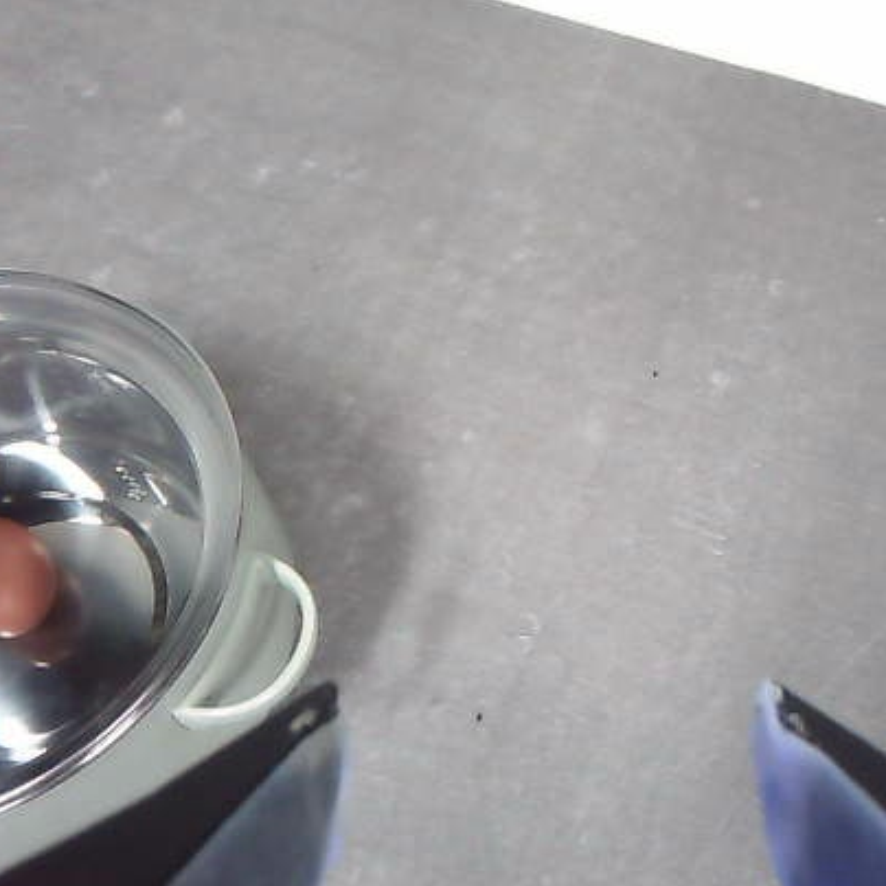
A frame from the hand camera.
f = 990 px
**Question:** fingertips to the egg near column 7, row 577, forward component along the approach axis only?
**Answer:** 27.3 cm

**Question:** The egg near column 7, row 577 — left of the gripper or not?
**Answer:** yep

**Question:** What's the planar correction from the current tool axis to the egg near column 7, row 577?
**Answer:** left by 23.3 cm / down by 10.6 cm

